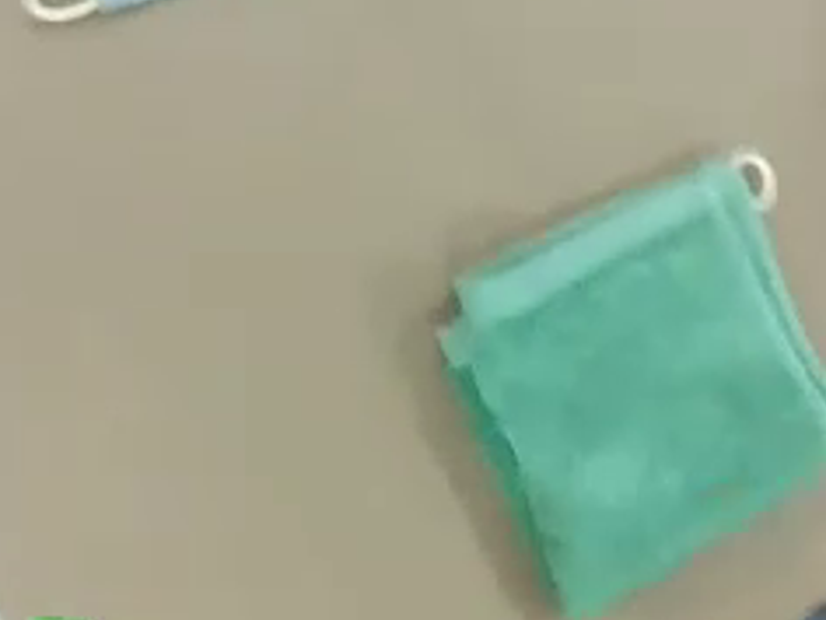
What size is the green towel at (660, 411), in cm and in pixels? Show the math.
True size: about 17.0 cm
Endpoints: (568, 226), (722, 533)
Size in the image = sqrt((722 - 568)^2 + (533 - 226)^2) = 343 px
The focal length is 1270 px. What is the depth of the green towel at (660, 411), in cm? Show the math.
Distance = focal length * true size / size in the image = 1270 * 17.0 / 343 = 62.9 cm
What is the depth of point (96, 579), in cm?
55.0
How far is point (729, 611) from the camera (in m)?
0.65
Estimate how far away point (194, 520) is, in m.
0.56
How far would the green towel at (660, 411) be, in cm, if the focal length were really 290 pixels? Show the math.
Distance = focal length * true size / size in the image = 290 * 17.0 / 343 = 14.4 cm
